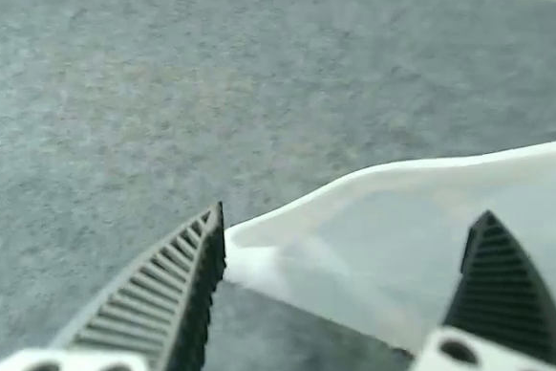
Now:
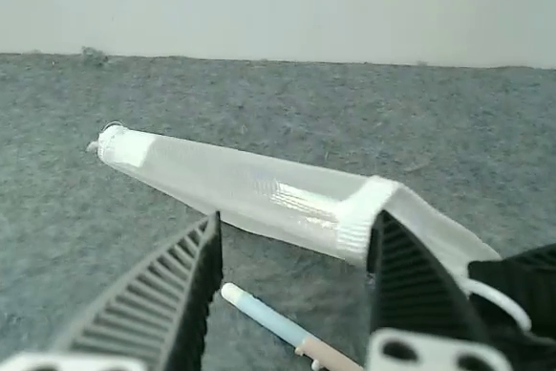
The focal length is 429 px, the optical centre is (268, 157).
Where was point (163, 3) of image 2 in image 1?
out of view
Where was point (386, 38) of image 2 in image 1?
out of view
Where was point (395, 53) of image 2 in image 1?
out of view
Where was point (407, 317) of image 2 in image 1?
on the gripper
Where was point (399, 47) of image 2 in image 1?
out of view
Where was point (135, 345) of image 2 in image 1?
on the gripper
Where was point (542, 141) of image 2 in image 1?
out of view
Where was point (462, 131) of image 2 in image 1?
out of view
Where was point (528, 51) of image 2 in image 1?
out of view
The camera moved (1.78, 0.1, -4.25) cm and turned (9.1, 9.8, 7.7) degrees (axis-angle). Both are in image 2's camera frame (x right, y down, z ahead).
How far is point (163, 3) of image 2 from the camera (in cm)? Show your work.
Same point in image 1: out of view, so can't triangulate
Depth ≈ 47.9 cm
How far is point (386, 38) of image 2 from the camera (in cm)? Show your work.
Same point in image 1: out of view, so can't triangulate
Depth ≈ 49.0 cm
